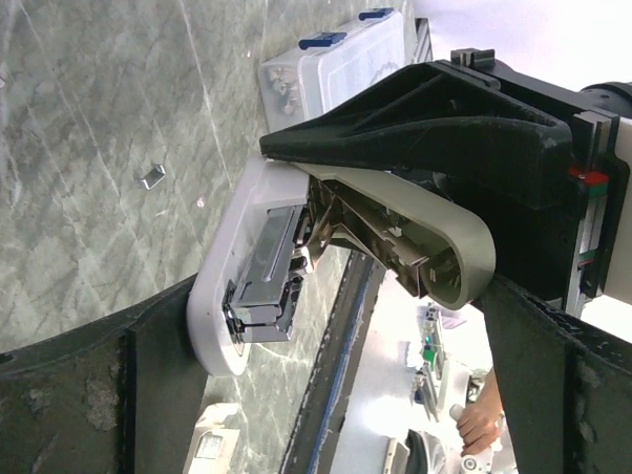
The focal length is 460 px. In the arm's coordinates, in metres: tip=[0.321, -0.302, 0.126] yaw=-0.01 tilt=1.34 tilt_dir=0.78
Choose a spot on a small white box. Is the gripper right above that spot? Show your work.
Small white box: at (315, 76)
Going straight down, the gripper lands at: (92, 252)
Offset right in the image ≈ 0.119 m
Offset up in the image ≈ 0.090 m
Image right, in the arm's axes = (cos(yaw), sin(yaw)) = (cos(-0.01), sin(-0.01)) = (1.000, -0.010)
Image up, in the arm's axes = (-sin(yaw), cos(yaw)) = (0.010, 1.000)
Move = offset right × image right + offset up × image up = 0.119 × (1.000, -0.010) + 0.090 × (0.010, 1.000) = (0.120, 0.089) m
New position = tip + move = (0.321, -0.302) + (0.120, 0.089) = (0.441, -0.213) m
Length of the move = √(0.120² + 0.089²) = 0.149 m
Lined up (within 0.02 m)? 0.149 ≥ 0.02, so no
